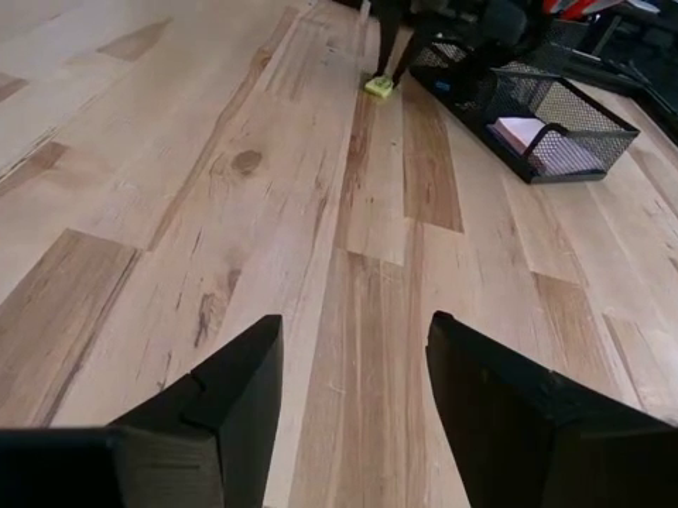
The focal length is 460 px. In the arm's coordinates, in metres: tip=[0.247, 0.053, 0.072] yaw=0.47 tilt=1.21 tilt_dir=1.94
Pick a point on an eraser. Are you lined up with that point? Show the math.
Eraser: at (380, 86)
Spot straight below the gripper: (286, 481)
Gap right in the picture: about 0.071 m
Gap up in the picture: about 0.371 m
Picture right, in the arm's axes = (cos(yaw), sin(yaw)) = (cos(0.47), sin(0.47)) = (0.892, 0.453)
Picture up, in the arm's axes = (-sin(yaw), cos(yaw)) = (-0.453, 0.892)
Move = gap right * picture right + gap up * picture up = 0.071 * (0.892, 0.453) + 0.371 * (-0.453, 0.892) = (-0.105, 0.363) m
New position = tip + move = (0.247, 0.053) + (-0.105, 0.363) = (0.142, 0.416) m
Distance to move = sqrt((-0.105)^2 + 0.363^2) = 0.378 m
Lined up (within 0.02 m)? 0.378 >= 0.02, so no
